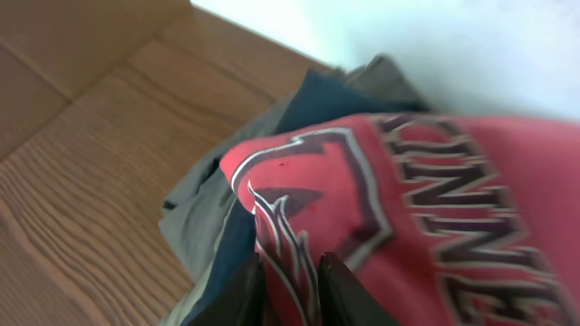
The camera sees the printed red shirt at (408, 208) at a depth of 132 mm.
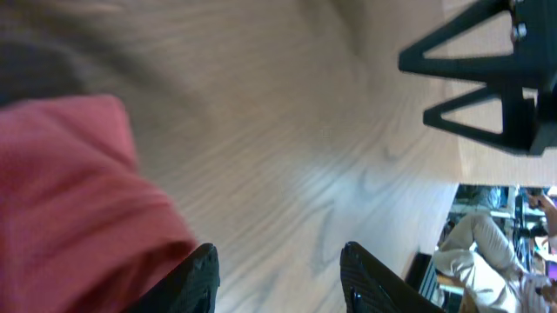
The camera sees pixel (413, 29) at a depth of 438 mm.
